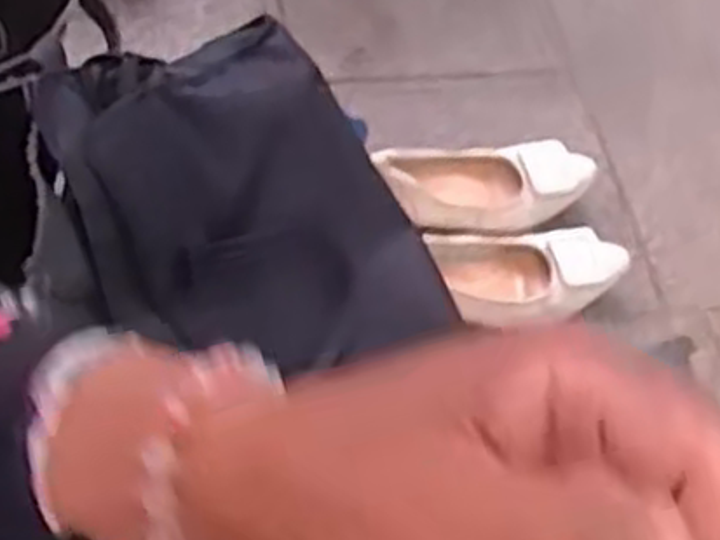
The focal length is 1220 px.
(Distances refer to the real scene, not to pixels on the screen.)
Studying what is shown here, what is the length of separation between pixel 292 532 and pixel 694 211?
965mm

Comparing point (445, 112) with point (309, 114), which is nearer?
point (309, 114)

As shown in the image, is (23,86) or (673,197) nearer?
(23,86)

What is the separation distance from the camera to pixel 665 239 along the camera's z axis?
1152 millimetres

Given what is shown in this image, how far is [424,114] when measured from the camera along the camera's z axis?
3.989 feet

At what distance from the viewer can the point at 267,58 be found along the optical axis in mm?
966

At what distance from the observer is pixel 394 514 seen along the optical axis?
0.753 ft

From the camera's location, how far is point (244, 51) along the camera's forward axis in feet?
3.169

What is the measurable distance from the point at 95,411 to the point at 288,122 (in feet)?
2.186

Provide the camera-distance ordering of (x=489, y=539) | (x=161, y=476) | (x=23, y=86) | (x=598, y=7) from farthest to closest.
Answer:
(x=598, y=7) > (x=23, y=86) > (x=161, y=476) > (x=489, y=539)

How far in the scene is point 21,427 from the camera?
0.971ft

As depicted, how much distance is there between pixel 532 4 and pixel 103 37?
542 mm

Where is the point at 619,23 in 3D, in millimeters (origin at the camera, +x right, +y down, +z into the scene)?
(279, -266, 1342)

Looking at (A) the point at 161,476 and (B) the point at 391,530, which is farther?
(A) the point at 161,476

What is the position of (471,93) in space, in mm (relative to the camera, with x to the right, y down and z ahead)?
(109, -175, 1216)

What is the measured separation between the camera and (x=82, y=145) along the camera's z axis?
84.1 cm

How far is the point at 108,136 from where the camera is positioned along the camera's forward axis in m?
0.846

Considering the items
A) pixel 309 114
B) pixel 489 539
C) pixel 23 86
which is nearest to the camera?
pixel 489 539

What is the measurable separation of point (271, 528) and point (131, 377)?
6.9cm

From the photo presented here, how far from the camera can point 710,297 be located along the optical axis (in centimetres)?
113.1

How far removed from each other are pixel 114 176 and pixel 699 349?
569 mm

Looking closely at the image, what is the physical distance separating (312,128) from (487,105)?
29.9cm

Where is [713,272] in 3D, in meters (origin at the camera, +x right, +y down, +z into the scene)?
(0.320, 0.002, 1.133)
